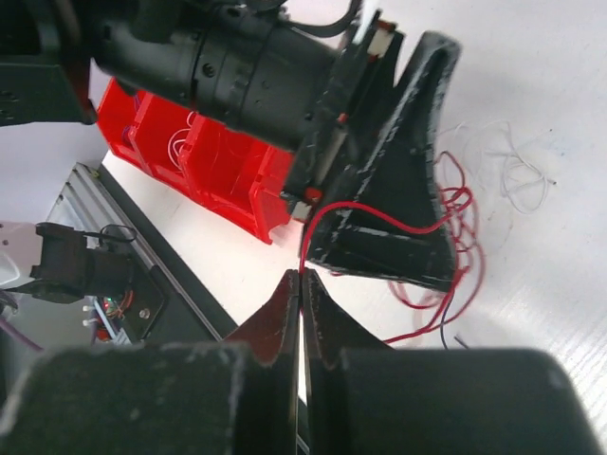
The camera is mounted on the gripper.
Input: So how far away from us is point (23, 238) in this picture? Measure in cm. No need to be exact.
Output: About 39 cm.
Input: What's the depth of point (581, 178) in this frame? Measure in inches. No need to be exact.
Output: About 11 in.
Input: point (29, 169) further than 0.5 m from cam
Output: Yes.
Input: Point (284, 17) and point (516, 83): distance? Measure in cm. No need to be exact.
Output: About 23 cm.
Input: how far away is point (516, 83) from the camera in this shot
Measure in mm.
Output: About 309 mm.
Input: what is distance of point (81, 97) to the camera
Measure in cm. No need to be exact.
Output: About 16 cm.
